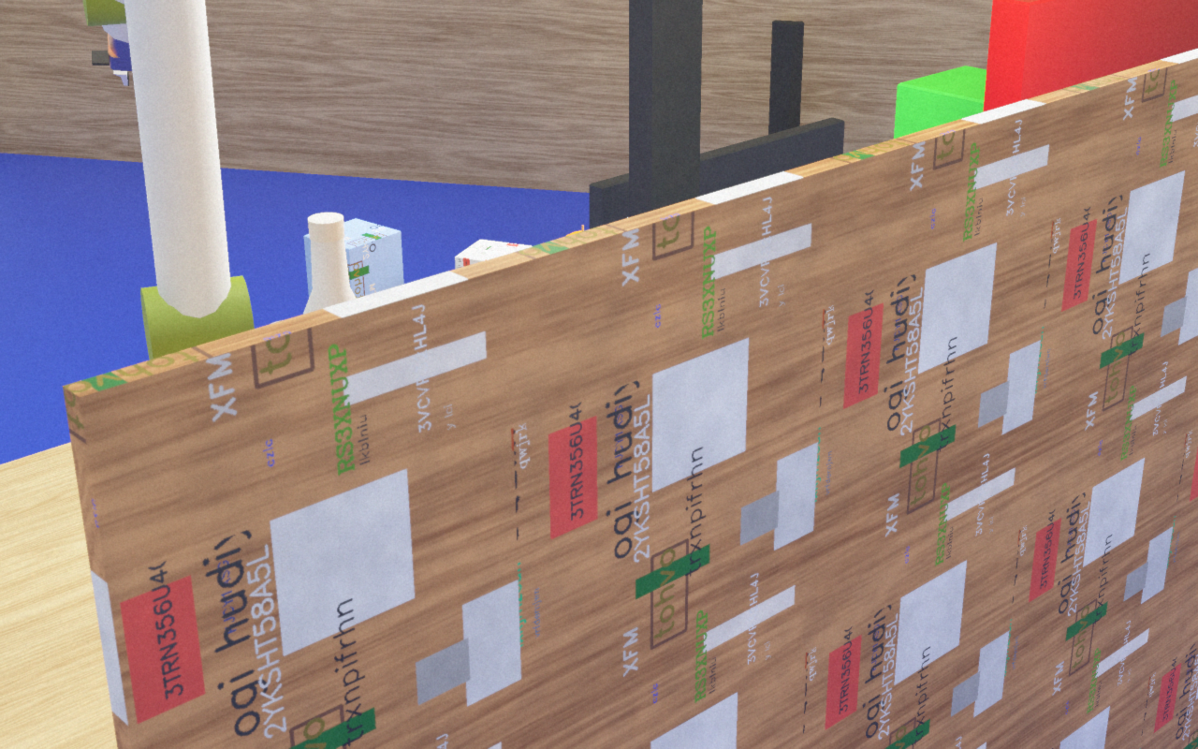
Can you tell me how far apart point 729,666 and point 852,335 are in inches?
11.28

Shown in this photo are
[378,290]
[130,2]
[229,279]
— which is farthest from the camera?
[378,290]

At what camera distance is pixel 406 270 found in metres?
4.069

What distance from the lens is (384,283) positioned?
1686 millimetres

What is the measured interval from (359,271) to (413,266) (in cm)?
245.5

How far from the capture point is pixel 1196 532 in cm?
189.0

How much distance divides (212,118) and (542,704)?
1.958ft

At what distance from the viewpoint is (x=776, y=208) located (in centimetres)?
120.3

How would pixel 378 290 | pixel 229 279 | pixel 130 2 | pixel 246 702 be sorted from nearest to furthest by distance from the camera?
1. pixel 246 702
2. pixel 130 2
3. pixel 229 279
4. pixel 378 290

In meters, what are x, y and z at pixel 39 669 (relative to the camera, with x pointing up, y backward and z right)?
(-0.236, -1.305, -0.446)

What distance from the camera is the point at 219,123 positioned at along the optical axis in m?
4.852

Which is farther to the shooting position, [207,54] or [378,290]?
[378,290]

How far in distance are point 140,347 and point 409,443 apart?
9.007 feet

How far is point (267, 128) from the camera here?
482.1 cm

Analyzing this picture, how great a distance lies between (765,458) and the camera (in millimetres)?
1283

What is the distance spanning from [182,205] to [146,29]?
0.158 m

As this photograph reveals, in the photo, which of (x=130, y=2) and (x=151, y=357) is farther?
(x=151, y=357)

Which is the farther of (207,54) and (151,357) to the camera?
(151,357)

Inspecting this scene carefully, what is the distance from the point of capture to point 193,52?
4.512 feet

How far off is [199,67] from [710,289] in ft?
1.668

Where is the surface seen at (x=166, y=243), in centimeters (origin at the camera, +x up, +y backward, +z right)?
(11.6, -145.2, -38.4)

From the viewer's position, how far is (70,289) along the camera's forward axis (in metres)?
3.959

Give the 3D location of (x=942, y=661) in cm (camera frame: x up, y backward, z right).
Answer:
(-27.6, -157.1, 33.0)
